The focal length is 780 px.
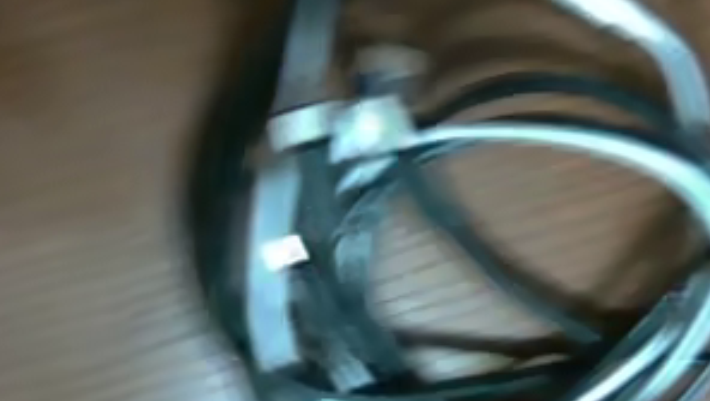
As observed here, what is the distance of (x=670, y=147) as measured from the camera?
0.538 feet

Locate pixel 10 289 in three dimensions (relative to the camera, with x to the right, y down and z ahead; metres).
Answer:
(-0.072, 0.019, 0.172)

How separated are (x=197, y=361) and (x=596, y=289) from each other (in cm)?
10.0

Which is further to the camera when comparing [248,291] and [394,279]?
[394,279]

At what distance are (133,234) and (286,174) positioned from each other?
0.138 ft

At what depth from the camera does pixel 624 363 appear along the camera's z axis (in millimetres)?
187

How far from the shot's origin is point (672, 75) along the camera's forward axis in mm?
189

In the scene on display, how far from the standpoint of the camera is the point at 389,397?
0.18 metres

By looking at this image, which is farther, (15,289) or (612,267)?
(612,267)

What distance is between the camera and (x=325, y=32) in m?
0.17

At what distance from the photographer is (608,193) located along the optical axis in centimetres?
19.3

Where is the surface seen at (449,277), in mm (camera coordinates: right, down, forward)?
(24, 19, 189)

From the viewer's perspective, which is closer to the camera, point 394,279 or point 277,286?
point 277,286

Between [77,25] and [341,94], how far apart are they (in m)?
0.06

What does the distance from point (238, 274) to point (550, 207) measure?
7.7 cm

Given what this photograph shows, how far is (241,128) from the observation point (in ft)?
0.56

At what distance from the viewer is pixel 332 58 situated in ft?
0.58

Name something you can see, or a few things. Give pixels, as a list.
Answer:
- cables [509, 183]
